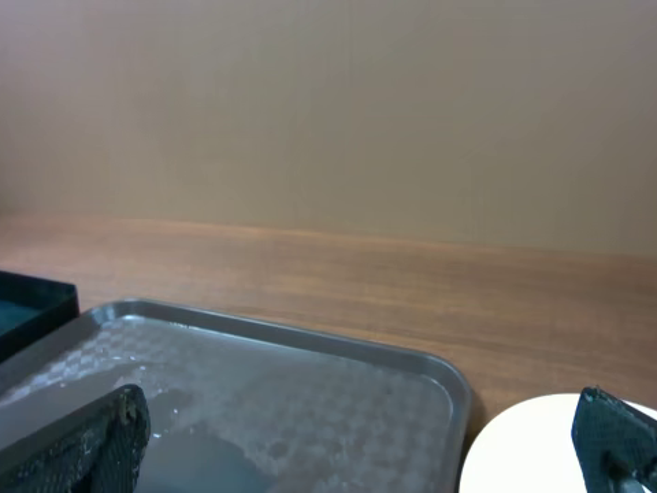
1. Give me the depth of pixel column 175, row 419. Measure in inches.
14.0 in
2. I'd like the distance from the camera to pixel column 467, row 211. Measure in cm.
59.3 cm
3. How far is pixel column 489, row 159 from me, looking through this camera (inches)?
21.8 in
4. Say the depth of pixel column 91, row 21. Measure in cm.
66.5 cm
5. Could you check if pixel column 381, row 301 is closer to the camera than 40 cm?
Nope
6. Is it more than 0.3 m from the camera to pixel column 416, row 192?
Yep
